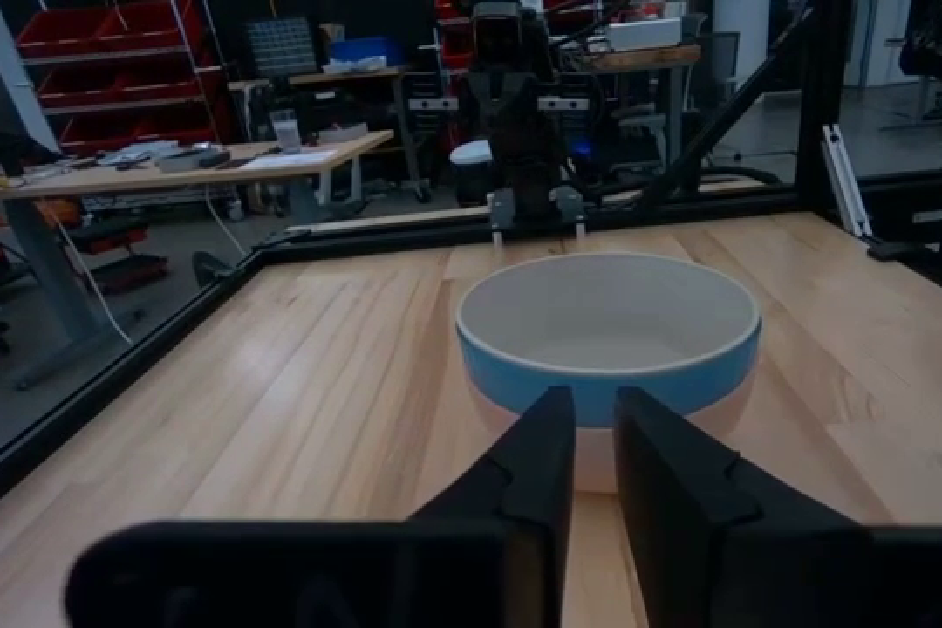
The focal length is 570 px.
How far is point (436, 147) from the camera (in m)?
3.756
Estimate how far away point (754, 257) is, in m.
0.605
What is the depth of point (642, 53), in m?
2.136
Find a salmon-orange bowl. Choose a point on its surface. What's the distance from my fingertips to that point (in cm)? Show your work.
Where the fingertips would meet: pixel (603, 417), depth ~ 11.0 cm
Salmon-orange bowl: pixel (595, 323), depth ~ 39.7 cm
Ahead = object depth - fingertip depth = 39.7 - 11.0 = 28.7 cm
Right of the fingertips ~ 2.1 cm
Down from the fingertips ~ -1.6 cm
Distance = sqrt(ahead**2 + right**2 + down**2) = sqrt(28.7**2 + 2.1**2 + (-1.6)**2) = 28.8 cm
